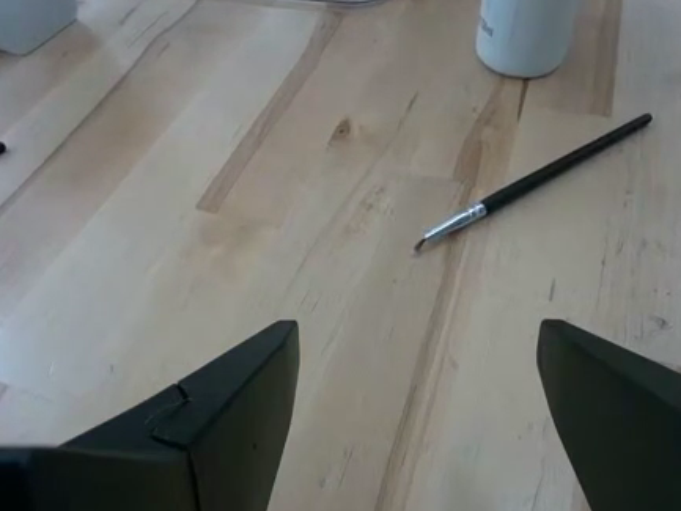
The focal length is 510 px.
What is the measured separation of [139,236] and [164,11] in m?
0.193

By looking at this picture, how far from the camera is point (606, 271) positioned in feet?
0.615

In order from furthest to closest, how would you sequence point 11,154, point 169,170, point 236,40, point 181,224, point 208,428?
point 236,40
point 11,154
point 169,170
point 181,224
point 208,428

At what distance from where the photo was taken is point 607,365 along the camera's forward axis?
79 mm

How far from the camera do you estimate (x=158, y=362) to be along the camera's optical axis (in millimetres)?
189

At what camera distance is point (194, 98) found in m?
0.281

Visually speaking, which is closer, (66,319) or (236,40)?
(66,319)

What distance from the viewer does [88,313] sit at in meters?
0.205

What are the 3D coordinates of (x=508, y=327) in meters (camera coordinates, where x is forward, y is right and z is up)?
(0.179, 0.061, -0.026)

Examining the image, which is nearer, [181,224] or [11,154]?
[181,224]

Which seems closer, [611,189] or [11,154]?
[611,189]

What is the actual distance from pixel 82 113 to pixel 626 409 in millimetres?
296

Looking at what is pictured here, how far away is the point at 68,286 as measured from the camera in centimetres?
21.4

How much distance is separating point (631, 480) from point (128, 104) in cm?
28.9

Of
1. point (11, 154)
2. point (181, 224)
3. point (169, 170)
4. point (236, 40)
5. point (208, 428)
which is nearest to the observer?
point (208, 428)

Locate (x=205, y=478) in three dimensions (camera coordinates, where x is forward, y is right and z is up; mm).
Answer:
(63, -16, -27)

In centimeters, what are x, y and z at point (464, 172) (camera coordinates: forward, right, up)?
(22.6, 5.6, 3.8)

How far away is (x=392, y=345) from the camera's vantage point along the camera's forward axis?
0.181 m

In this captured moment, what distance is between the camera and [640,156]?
22.0 centimetres

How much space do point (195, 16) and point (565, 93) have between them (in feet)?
0.770

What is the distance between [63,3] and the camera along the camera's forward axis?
333mm

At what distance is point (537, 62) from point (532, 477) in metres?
0.201

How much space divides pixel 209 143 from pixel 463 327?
15.5 centimetres
